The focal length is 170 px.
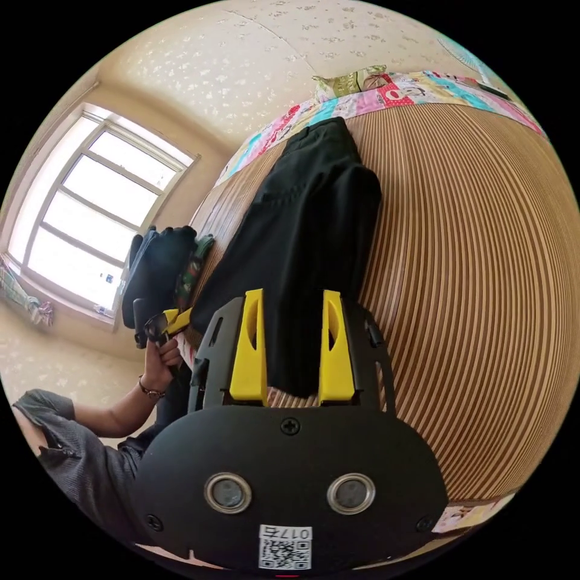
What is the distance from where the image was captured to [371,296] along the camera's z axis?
0.734 ft

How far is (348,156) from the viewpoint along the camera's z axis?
0.27m

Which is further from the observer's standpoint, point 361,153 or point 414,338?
point 361,153

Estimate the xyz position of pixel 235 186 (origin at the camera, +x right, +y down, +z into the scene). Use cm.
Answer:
(-29.7, -59.8, 78.3)

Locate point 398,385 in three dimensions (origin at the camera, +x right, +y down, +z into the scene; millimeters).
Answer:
(132, 108, 166)

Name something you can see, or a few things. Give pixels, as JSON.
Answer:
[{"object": "window", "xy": [103, 211]}, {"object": "patchwork quilt", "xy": [387, 90]}, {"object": "pants", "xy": [309, 217]}]

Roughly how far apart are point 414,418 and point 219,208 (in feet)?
3.48

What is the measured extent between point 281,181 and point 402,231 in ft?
1.15

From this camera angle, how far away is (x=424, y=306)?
176 millimetres

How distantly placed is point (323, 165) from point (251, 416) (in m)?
0.43

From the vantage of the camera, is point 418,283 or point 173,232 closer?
point 418,283

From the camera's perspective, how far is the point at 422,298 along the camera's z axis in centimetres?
18.0

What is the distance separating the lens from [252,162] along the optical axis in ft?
2.63

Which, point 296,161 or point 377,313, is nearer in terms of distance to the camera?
point 377,313

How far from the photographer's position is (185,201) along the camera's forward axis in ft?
5.02

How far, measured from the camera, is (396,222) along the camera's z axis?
0.23 meters

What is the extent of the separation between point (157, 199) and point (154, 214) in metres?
0.27

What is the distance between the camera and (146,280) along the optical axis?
1.568 ft
